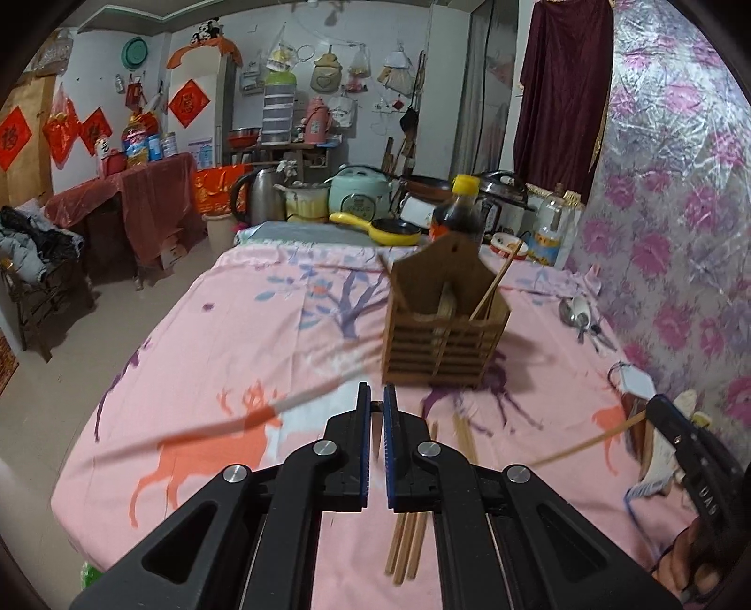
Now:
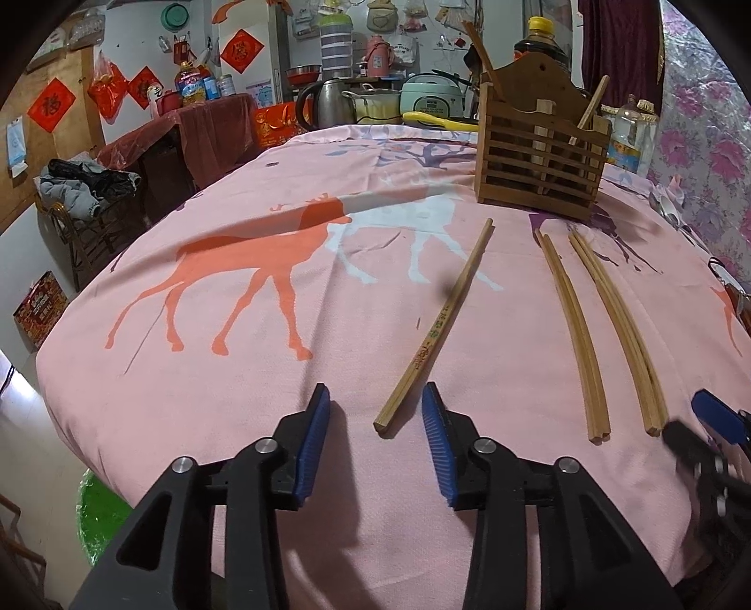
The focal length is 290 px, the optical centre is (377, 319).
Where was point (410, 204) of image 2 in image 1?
[327, 397]
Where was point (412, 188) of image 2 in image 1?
[327, 382]
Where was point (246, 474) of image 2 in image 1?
on the gripper
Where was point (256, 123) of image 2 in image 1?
[194, 187]
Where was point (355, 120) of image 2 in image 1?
[285, 216]
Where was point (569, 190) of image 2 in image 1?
[461, 369]
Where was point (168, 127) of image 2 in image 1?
[111, 193]
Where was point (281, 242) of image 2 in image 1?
[235, 447]
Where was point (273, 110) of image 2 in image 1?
[211, 174]
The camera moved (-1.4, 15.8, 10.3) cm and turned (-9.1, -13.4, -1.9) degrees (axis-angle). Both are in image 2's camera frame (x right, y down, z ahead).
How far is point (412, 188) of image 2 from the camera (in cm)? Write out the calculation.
Same point in image 1: (327, 382)
Lens distortion: too large to triangulate
Depth by eye ≈ 29.1 cm
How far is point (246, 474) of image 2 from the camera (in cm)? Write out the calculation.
Same point in image 1: it moves with the camera, so can't triangulate
Depth by eye ≈ 6.3 cm
